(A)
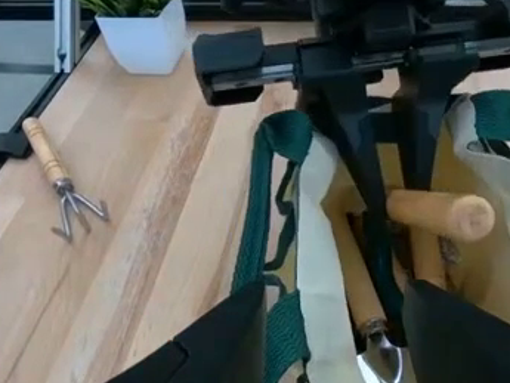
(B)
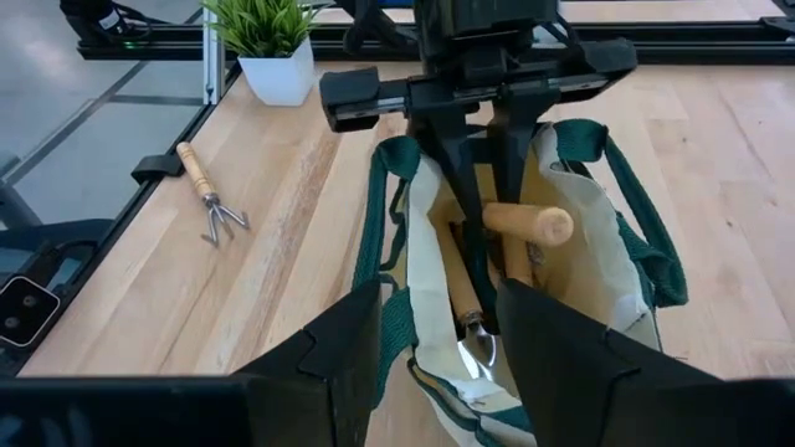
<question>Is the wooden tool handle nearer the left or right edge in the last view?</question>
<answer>Right</answer>
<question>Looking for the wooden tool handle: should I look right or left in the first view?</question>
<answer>Right</answer>
